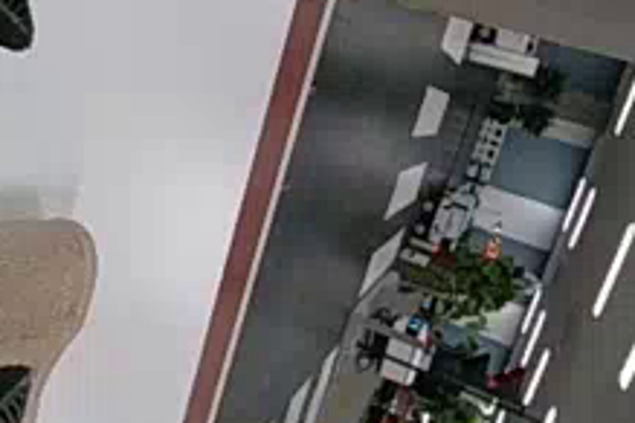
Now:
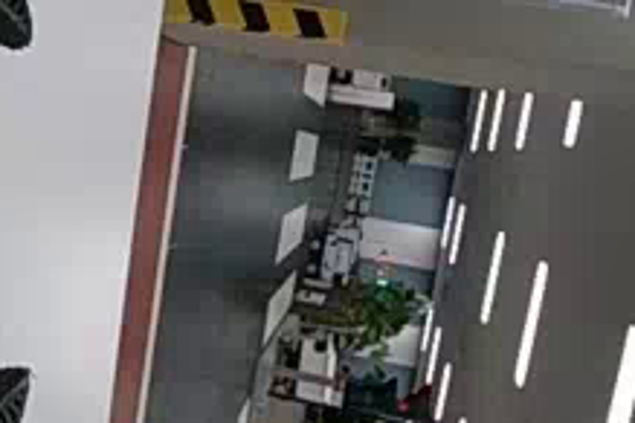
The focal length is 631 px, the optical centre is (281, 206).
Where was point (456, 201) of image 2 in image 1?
[587, 183]
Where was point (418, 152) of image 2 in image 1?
[555, 125]
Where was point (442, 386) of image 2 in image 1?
[536, 371]
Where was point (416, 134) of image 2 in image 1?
[554, 106]
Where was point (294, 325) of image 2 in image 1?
[393, 283]
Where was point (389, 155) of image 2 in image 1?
[522, 124]
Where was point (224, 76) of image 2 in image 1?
[362, 22]
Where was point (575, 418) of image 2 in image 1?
out of view
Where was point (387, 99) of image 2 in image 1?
[529, 65]
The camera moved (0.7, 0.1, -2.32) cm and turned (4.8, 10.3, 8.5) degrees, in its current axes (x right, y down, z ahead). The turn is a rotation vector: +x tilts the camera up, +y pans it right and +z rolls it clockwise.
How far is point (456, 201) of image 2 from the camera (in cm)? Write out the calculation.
Match in image 1: (587, 183)
Lens distortion: small
Without the rotation = (587, 183) rotated by (-4.8, -10.3, -8.5) degrees = (454, 202)
Parallax in x = 454 - 456 = -2 px, too small to triangulate
Depth by eye ≈ 1292.2 cm
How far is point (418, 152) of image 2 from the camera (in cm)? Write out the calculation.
Match in image 1: (555, 125)
Lens distortion: small
Without the rotation = (555, 125) rotated by (-4.8, -10.3, -8.5) degrees = (417, 152)
Parallax in x = 417 - 418 = -1 px, too small to triangulate
Depth by eye ≈ 1398.4 cm
